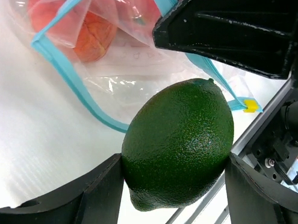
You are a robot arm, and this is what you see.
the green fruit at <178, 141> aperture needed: 0.07 m
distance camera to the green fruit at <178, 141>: 0.12 m
